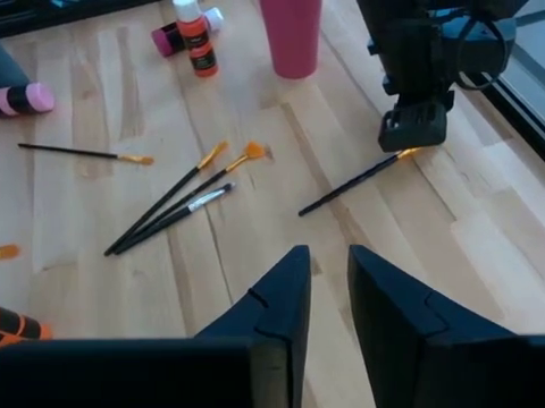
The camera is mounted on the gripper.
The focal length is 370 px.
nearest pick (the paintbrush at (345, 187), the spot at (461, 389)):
The spot at (461, 389)
